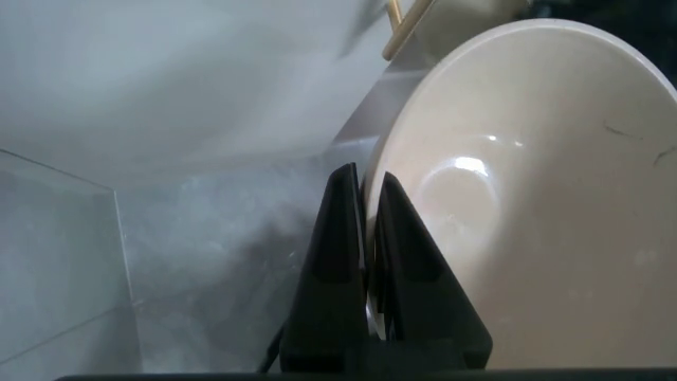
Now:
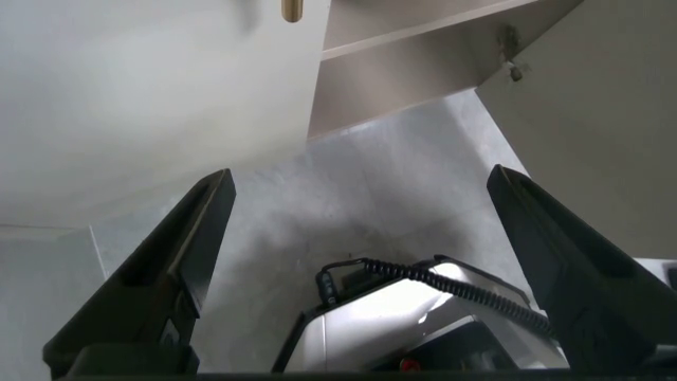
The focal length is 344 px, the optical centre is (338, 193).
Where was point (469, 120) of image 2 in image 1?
hidden
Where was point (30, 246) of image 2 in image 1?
[75, 200]
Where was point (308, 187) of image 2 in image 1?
[317, 185]
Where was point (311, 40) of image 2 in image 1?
[375, 68]
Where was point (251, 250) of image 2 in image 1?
[259, 234]
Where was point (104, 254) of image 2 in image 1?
[125, 220]
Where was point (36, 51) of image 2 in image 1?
[220, 53]
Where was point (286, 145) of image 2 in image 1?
[312, 144]
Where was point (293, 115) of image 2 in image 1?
[332, 120]
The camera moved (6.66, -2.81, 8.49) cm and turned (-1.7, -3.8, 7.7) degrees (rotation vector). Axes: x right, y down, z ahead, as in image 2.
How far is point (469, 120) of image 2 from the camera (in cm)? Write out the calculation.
Match in image 1: hidden, so can't triangulate
Depth ≈ 82.5 cm
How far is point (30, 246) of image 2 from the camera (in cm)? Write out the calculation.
Match in image 1: (75, 200)
Lens distortion: too large to triangulate
Depth ≈ 49.9 cm
